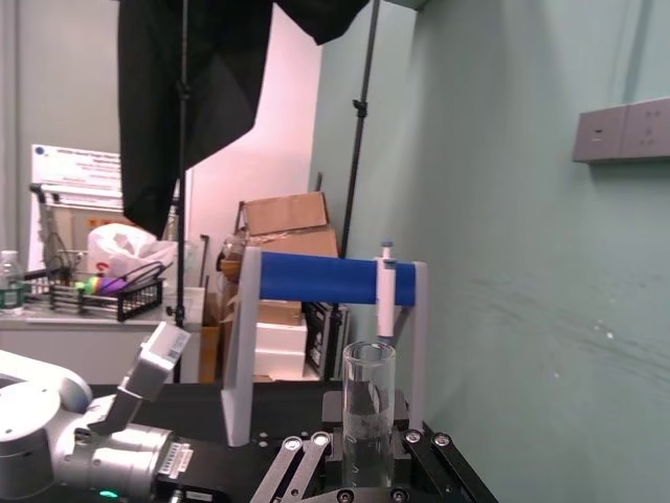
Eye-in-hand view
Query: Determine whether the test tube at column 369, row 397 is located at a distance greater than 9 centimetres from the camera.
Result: Yes.
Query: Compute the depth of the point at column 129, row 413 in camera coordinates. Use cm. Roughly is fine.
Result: 31 centimetres.
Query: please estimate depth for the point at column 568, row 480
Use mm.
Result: 754 millimetres.
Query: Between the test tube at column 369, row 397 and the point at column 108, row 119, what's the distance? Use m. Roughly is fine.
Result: 2.89 metres.
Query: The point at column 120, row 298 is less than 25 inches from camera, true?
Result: No.
